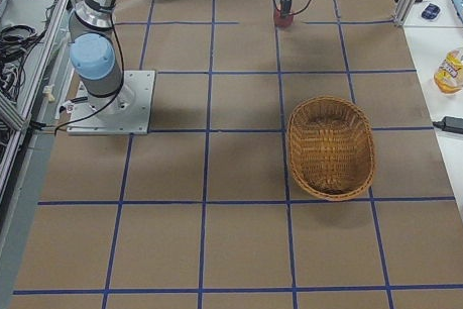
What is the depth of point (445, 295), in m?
0.932
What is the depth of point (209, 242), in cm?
100.5
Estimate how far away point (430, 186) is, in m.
1.080
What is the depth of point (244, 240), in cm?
100.6
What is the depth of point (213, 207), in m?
1.054
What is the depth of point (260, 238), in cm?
100.9
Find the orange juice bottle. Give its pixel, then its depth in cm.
(457, 69), 126.0 cm
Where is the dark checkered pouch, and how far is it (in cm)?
(431, 11), 151.8 cm
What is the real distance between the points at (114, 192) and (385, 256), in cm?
77.2
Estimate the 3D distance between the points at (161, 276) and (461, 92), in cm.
119.2
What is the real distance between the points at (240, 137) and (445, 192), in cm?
61.6
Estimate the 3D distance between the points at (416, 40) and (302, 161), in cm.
78.3
